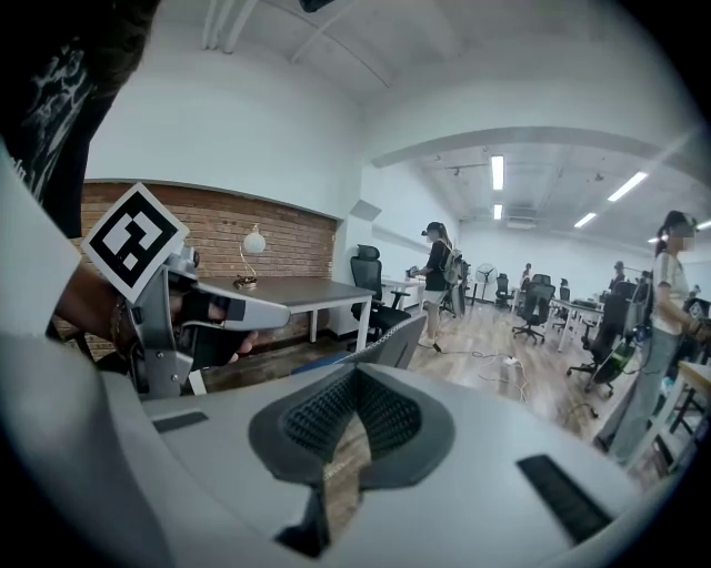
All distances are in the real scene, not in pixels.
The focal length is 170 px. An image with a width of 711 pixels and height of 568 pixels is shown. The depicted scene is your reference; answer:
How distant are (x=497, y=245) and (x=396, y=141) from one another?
16.389 feet

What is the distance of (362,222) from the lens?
1847 mm

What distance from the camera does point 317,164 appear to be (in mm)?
1382

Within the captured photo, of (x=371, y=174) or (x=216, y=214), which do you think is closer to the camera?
(x=216, y=214)

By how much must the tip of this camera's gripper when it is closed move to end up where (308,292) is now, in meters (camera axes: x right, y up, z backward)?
(-0.272, -0.016, -0.891)

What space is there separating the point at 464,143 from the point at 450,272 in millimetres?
1272

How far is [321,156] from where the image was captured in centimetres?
139.1

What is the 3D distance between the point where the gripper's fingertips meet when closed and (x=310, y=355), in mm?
1624

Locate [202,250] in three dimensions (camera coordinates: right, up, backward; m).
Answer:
(-1.122, 0.230, -0.980)

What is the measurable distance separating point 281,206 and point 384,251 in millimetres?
1675

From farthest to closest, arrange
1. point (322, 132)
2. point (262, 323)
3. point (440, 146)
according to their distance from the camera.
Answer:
point (322, 132)
point (440, 146)
point (262, 323)

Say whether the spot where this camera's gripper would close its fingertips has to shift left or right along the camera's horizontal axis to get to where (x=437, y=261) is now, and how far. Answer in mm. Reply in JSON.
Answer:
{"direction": "right", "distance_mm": 906}

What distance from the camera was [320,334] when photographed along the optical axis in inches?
74.97

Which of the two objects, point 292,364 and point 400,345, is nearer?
point 400,345

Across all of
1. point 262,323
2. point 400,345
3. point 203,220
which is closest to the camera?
point 262,323

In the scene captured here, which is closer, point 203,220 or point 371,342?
point 203,220

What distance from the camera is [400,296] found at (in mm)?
1836

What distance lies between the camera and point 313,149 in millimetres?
1318

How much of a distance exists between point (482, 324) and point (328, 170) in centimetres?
364.3

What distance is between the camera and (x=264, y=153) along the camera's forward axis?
1.045m

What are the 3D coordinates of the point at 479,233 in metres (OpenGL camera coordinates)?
(4.091, 1.556, -4.611)

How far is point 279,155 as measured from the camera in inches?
44.51

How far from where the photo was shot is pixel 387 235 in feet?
8.376

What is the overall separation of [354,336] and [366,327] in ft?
2.726

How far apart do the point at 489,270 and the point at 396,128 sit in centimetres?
500.2

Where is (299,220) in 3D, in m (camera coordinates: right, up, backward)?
(-0.525, 0.585, -1.511)

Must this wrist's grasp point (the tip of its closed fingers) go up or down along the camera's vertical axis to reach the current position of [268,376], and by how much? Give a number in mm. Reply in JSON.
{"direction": "down", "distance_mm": 704}
